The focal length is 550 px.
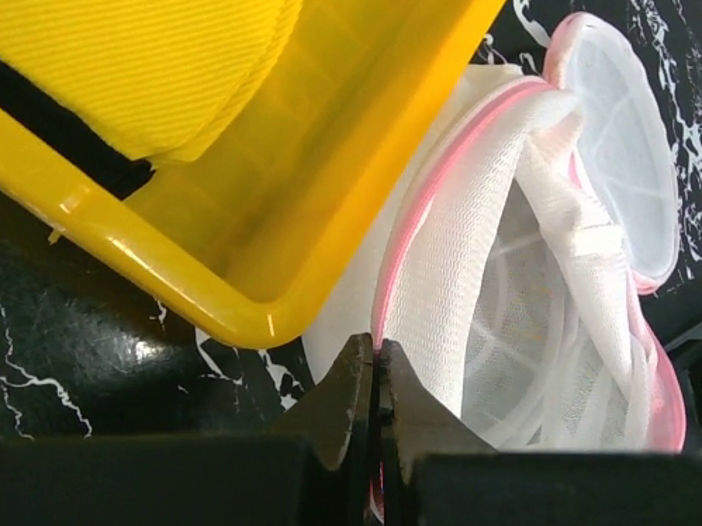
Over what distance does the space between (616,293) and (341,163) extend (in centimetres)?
11.3

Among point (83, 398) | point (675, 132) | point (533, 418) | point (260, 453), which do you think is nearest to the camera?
point (260, 453)

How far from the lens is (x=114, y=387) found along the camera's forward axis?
0.589 ft

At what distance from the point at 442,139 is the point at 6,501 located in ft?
0.486

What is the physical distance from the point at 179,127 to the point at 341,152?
0.195 feet

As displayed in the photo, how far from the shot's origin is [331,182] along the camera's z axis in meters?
0.179

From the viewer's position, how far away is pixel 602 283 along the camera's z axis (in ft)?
0.654

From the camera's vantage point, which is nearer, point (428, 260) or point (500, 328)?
point (428, 260)

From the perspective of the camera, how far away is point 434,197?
15.3 centimetres

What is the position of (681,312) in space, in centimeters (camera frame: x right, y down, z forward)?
(22.5, 3.4, 35.7)

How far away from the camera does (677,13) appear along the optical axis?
0.395 metres

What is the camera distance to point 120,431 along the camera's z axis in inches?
7.02

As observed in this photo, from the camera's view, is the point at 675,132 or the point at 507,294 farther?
the point at 675,132

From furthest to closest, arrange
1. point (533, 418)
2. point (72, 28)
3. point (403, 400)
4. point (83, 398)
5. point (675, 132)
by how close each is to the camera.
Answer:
point (675, 132)
point (533, 418)
point (83, 398)
point (72, 28)
point (403, 400)

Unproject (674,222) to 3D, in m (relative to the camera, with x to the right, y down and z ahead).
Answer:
(0.206, -0.026, 0.336)

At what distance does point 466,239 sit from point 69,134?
0.107 metres

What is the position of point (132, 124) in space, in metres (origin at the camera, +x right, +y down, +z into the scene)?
(-0.056, -0.036, 0.147)

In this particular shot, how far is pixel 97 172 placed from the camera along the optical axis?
15.2 centimetres

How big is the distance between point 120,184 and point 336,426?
10.7 cm

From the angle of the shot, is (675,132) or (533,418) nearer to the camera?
(533,418)

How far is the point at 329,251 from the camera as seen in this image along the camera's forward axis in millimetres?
155

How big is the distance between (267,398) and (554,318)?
0.115 meters

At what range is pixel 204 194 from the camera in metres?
0.200
